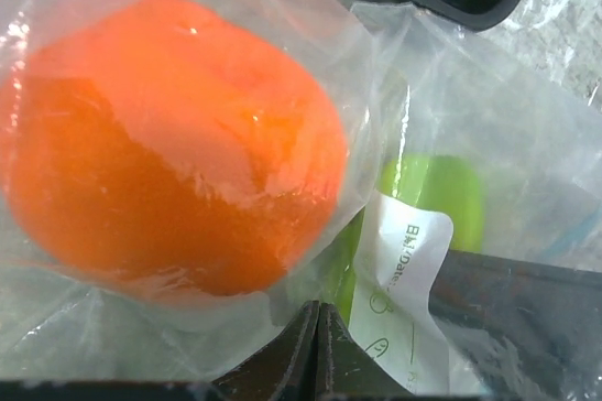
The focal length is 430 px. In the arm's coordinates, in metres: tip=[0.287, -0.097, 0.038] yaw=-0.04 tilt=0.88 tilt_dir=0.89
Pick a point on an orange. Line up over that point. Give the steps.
Orange: at (168, 152)
Going straight down, the gripper lands at: (283, 293)
Gap right in the image ≈ -0.050 m
Gap up in the image ≈ 0.052 m
Image right, in the arm's axes = (cos(yaw), sin(yaw)) = (cos(-0.04), sin(-0.04)) = (0.999, -0.040)
Image up, in the arm's axes = (-sin(yaw), cos(yaw)) = (0.040, 0.999)
Move = gap right × image right + gap up × image up = -0.050 × (0.999, -0.040) + 0.052 × (0.040, 0.999) = (-0.048, 0.054) m
Target = tip + move = (0.287, -0.097) + (-0.048, 0.054) = (0.239, -0.043) m
Length of the move = √((-0.048)² + 0.054²) = 0.072 m
Lined up before moving (within 0.02 m)? 0.072 ≥ 0.02, so no
